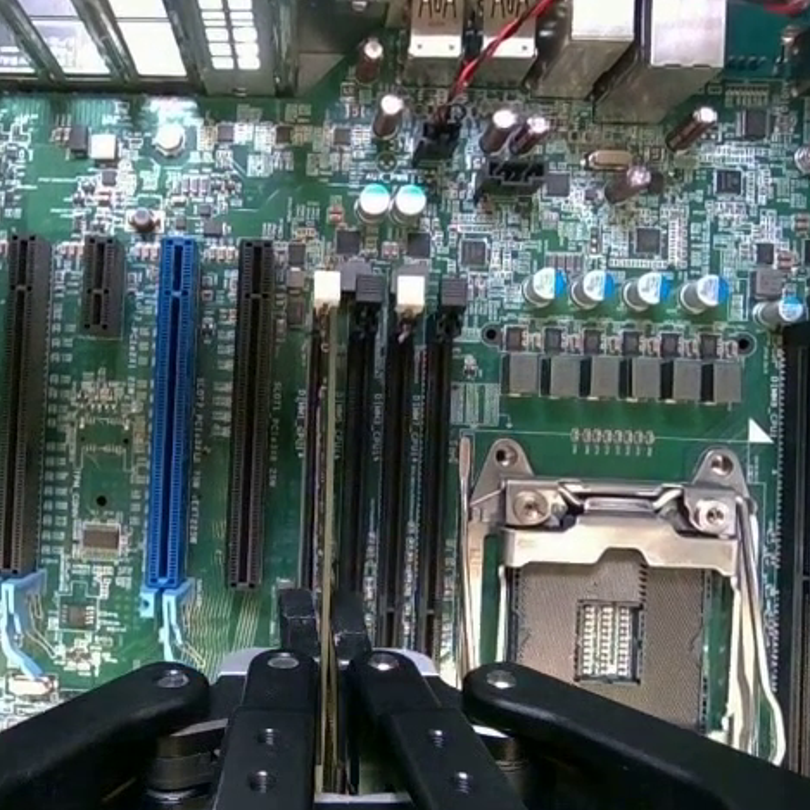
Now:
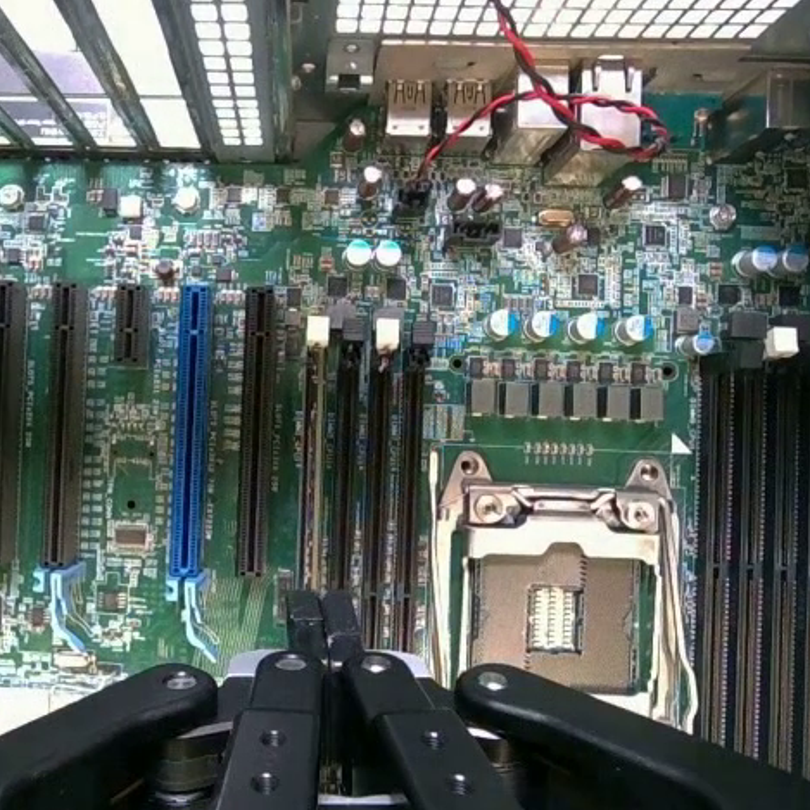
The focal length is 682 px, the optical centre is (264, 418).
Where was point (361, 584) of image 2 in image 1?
[376, 598]
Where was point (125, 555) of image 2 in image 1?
[94, 561]
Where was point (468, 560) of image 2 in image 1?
[505, 569]
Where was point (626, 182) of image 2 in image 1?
[698, 113]
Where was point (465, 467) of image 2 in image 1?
[500, 457]
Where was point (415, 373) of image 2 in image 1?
[442, 344]
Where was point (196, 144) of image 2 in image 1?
[181, 71]
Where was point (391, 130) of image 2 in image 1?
[414, 50]
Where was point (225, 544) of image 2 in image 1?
[213, 549]
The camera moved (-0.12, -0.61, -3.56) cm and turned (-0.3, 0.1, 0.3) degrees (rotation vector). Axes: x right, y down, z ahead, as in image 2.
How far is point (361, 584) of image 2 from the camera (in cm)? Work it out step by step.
In image 1: (376, 598)
Lens distortion: small
Corrected for the turn = (376, 598) rotated by (0.3, -0.1, -0.3) degrees = (376, 594)
Disparity in x = 376 − 361 = 15 px
Pixels from centre = 376 − 264 = 112 px
Depth = (focal length × move right − pixels from centre × move ahead) / disparity = (682 × (-0.12) − 112 × (-3.56)) / 15 = (-81.84 − (-398.72)) / 15 = 316.88 / 15 = 21.1 cm
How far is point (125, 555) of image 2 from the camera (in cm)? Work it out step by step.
In image 1: (94, 561)
Lens distortion: small
Corrected for the turn = (94, 561) rotated by (0.3, -0.1, -0.3) degrees = (94, 558)
Disparity in x = 94 − 125 = -31 px
Pixels from centre = 94 − 264 = -170 px
Depth = (focal length × move right − pixels from centre × move ahead) / disparity = (682 × (-0.12) − (-170) × (-3.56)) / (-31) = (-81.84 − 605.2) / (-31) = -687.04 / (-31) = 22.2 cm
